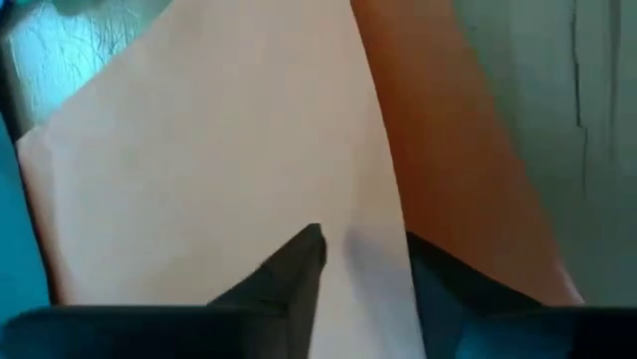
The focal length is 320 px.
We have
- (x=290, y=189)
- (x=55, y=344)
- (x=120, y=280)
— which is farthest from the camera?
(x=120, y=280)

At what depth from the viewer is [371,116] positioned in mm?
131

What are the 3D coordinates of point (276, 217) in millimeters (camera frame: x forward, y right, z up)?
(155, -21, -17)

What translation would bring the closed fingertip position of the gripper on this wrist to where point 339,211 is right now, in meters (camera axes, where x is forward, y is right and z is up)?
(0.030, -0.002, 0.006)

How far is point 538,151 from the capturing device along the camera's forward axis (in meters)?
0.112

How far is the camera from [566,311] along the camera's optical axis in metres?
0.035

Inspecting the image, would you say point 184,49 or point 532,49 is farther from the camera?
point 184,49

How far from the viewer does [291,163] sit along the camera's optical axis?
0.148 m

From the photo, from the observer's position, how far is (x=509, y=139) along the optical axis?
116 mm

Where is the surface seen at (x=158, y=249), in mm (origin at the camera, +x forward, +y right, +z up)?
(191, -96, -40)

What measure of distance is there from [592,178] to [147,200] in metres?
0.211

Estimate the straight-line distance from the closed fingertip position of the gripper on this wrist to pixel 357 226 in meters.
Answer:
0.028

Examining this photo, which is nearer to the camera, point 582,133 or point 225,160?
point 582,133

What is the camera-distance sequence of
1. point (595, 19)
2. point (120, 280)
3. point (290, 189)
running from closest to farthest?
point (595, 19), point (290, 189), point (120, 280)

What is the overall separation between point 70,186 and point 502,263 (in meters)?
0.261

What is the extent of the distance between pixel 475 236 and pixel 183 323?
116mm

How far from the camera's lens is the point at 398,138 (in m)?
0.131

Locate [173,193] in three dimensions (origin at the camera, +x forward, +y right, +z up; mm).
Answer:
(180, -83, -7)

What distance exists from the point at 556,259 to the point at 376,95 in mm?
90

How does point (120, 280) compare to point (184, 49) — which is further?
point (120, 280)

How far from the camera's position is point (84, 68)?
0.205m

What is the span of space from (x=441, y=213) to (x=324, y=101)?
6.7 centimetres

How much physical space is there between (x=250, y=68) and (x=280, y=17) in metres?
0.026

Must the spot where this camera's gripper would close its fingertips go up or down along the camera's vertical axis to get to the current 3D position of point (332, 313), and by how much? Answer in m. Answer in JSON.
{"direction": "down", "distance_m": 0.040}

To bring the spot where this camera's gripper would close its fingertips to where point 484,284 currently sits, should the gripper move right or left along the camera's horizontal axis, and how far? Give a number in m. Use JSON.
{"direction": "right", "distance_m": 0.023}

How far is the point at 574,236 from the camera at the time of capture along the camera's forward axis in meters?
0.111

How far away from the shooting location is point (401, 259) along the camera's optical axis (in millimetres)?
85
